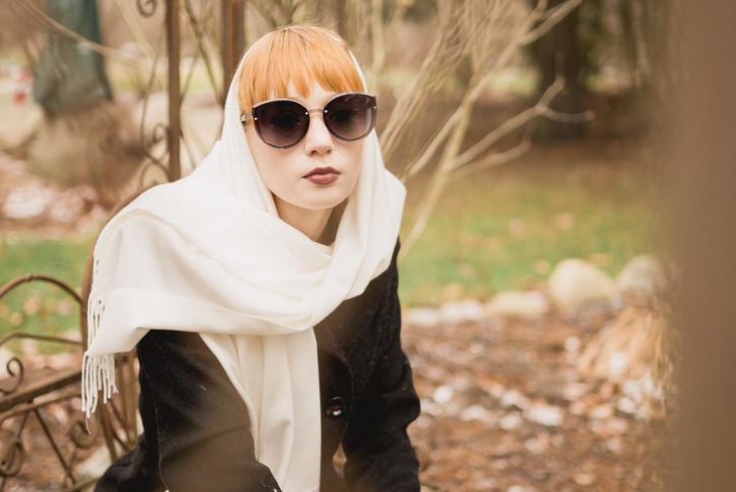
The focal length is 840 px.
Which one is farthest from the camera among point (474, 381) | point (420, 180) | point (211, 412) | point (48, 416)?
point (420, 180)

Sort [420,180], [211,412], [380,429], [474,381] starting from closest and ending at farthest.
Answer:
[211,412] → [380,429] → [474,381] → [420,180]

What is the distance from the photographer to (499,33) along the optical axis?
413 centimetres

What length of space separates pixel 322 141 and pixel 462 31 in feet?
4.63

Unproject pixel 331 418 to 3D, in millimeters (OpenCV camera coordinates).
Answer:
(-78, 369, 1782)

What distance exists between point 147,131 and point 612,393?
4.60m

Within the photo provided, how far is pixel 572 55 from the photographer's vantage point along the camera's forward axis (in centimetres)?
1162

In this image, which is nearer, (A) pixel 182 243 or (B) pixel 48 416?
(A) pixel 182 243

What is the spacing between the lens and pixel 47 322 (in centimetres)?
577

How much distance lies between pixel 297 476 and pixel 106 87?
266 inches

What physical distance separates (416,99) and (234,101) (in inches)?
48.6

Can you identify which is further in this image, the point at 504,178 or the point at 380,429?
the point at 504,178

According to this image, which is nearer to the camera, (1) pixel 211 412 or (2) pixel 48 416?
(1) pixel 211 412

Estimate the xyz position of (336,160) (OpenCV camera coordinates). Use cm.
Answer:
(-6, -17, 171)

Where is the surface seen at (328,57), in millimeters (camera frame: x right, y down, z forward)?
(-79, -377, 1684)

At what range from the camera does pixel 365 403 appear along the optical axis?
1.93m

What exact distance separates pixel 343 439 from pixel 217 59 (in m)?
1.80

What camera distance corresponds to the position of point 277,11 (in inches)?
118

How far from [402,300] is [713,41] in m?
6.24

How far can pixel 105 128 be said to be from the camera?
7.12 metres

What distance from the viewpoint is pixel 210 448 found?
1.58 metres

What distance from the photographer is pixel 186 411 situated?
1.59 meters

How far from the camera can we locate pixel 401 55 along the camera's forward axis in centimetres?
636
